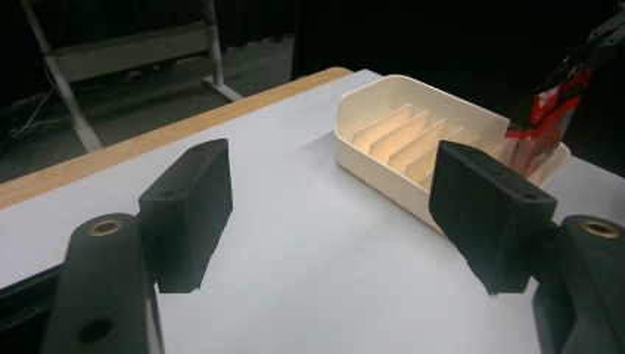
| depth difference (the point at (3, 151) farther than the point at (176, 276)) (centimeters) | 137.6 |
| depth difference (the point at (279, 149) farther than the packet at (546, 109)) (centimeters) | 19.8 |
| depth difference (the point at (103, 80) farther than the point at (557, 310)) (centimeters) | 186.0 |
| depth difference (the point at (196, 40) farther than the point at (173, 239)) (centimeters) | 167.5 |
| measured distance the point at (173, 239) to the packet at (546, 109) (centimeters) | 30.4 |
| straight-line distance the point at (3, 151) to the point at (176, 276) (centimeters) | 195.4 |
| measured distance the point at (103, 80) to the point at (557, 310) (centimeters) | 236.0 |
